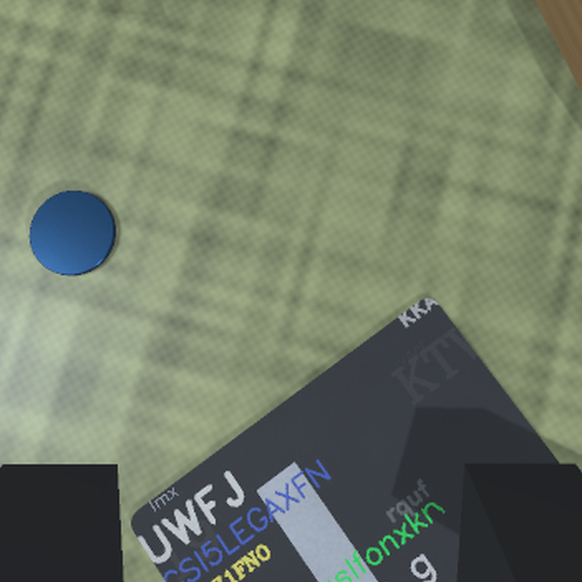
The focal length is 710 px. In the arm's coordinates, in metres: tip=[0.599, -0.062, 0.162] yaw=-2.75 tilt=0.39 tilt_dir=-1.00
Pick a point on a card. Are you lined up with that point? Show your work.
Card: pixel (340, 493)
Spot straight below the gripper: (316, 445)
Gap right in the picture ~ 0.005 m
Gap up in the picture ~ -0.011 m
Picture right, in the arm's axes = (cos(yaw), sin(yaw)) = (cos(-2.75), sin(-2.75)) = (-0.924, -0.382)
Picture up, in the arm's axes = (-sin(yaw), cos(yaw)) = (0.382, -0.924)
Move = gap right * picture right + gap up * picture up = 0.005 * (-0.924, -0.382) + (-0.011) * (0.382, -0.924) = (-0.009, 0.008) m
New position = tip + move = (0.599, -0.062) + (-0.009, 0.008) = (0.590, -0.054) m
Distance to move = sqrt((-0.009)**2 + 0.008**2) = 0.012 m
Lined up (within 0.02 m)? 0.012 < 0.02, so yes
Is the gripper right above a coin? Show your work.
Coin: pixel (72, 232)
Spot straight below the gripper: (316, 445)
Gap right in the picture ~ -0.058 m
Gap up in the picture ~ 0.049 m
Picture right, in the arm's axes = (cos(yaw), sin(yaw)) = (cos(-2.75), sin(-2.75)) = (-0.924, -0.382)
Picture up, in the arm's axes = (-sin(yaw), cos(yaw)) = (0.382, -0.924)
Move = gap right * picture right + gap up * picture up = -0.058 * (-0.924, -0.382) + 0.049 * (0.382, -0.924) = (0.072, -0.023) m
New position = tip + move = (0.599, -0.062) + (0.072, -0.023) = (0.671, -0.085) m
Distance to move = sqrt(0.072**2 + (-0.023)**2) = 0.076 m
Lined up (within 0.02 m)? 0.076 >= 0.02, so no
